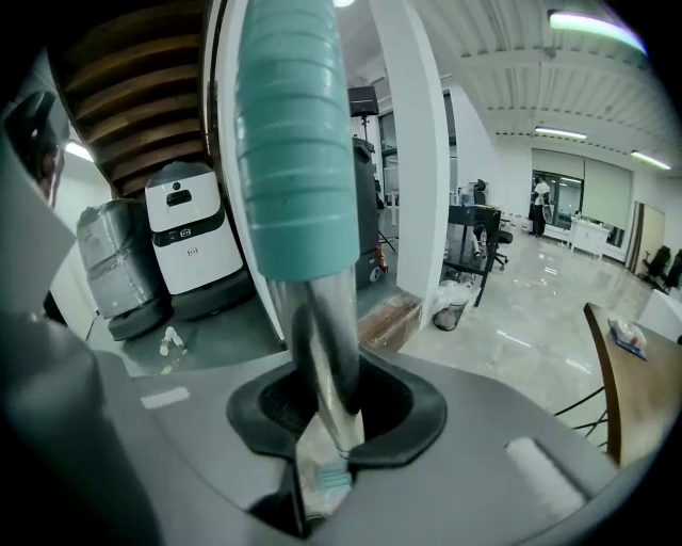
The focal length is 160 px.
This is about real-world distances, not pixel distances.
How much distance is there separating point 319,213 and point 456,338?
1378 millimetres

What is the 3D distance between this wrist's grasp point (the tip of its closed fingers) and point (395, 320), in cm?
85.7

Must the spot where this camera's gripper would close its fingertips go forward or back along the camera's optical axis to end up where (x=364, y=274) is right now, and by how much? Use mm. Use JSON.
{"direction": "forward", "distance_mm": 1016}

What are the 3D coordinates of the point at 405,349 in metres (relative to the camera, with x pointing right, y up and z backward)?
(0.437, -0.562, -0.973)

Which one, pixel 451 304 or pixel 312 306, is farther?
pixel 451 304

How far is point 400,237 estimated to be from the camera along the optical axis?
3.248 ft

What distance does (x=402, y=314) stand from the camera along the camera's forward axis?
0.899 m

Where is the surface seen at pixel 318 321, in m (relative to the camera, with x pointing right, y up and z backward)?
(-0.009, -0.023, -0.066)

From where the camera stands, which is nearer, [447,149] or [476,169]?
[447,149]

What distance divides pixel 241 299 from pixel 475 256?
2144 millimetres

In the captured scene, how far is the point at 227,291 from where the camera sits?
101.1cm

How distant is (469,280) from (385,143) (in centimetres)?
731.8

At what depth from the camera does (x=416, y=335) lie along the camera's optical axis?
1.066 m

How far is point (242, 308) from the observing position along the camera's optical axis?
104.1 centimetres

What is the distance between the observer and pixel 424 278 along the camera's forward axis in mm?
945

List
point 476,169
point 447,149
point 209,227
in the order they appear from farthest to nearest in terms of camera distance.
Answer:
point 476,169, point 209,227, point 447,149

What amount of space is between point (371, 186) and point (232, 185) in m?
0.852

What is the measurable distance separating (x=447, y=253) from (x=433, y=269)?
0.604 metres

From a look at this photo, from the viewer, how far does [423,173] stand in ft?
2.378

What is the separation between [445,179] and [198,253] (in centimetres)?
158.1

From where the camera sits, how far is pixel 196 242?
83.8cm

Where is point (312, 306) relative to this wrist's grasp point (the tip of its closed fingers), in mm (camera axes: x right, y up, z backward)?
(-4, 36, 42)

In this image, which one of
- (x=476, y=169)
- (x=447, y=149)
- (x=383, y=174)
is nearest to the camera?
(x=447, y=149)

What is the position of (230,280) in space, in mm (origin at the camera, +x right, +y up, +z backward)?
(-804, -110, -1044)

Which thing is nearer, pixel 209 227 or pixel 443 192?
pixel 443 192

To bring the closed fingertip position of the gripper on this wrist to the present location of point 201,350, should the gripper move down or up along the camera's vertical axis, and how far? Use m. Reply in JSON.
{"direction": "down", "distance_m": 0.434}

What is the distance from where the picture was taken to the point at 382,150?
245.88 inches
